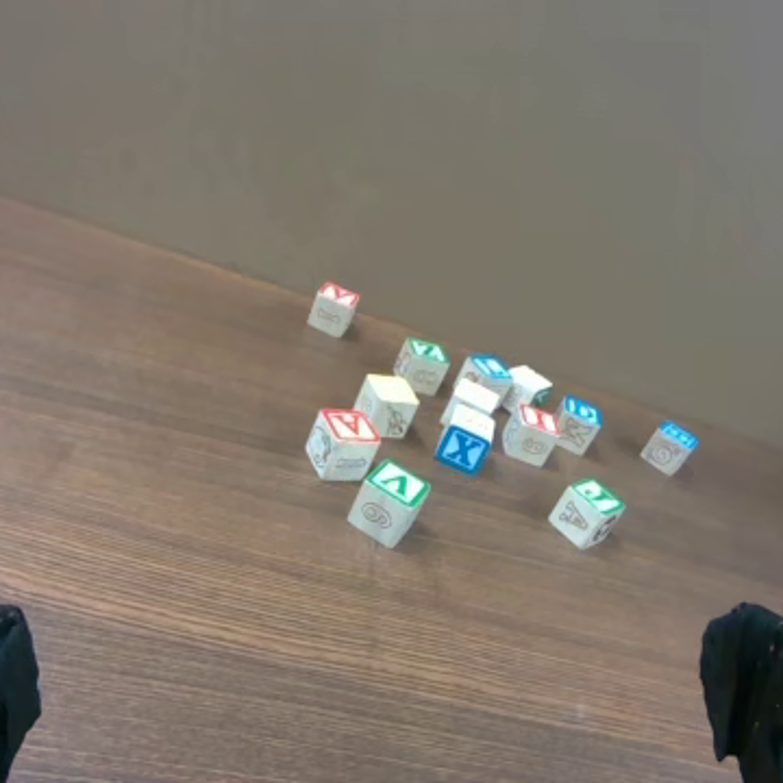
How far forward is the red-faced cube at (533, 427), measured from the fingertips along where the gripper points?
Answer: The forward offset of the red-faced cube at (533, 427) from the gripper's fingertips along the gripper's pointing direction is 0.368 metres.
Before grasping the red-faced cube at (533, 427), does the gripper need to go left?
Answer: No
Which side would I find the green-faced cube at (590, 507) on relative to my fingers, left or right?
Answer: With the gripper as reference, the green-faced cube at (590, 507) sits to the right.
In the approach direction, what's the distance between the fingertips and the green-faced cube at (590, 507)?
Answer: In the pointing direction, the distance still to close between the jaws and the green-faced cube at (590, 507) is 0.294 metres.
